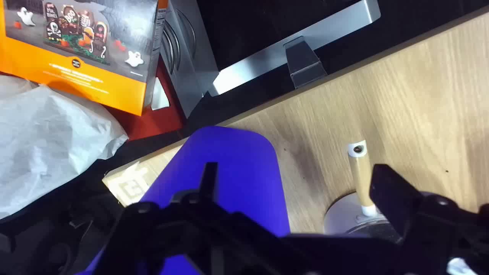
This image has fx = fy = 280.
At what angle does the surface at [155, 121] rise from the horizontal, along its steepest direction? 3°.
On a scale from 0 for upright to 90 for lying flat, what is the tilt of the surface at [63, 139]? 32°.
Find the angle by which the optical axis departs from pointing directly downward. 27°.
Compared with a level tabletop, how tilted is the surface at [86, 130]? 13°.
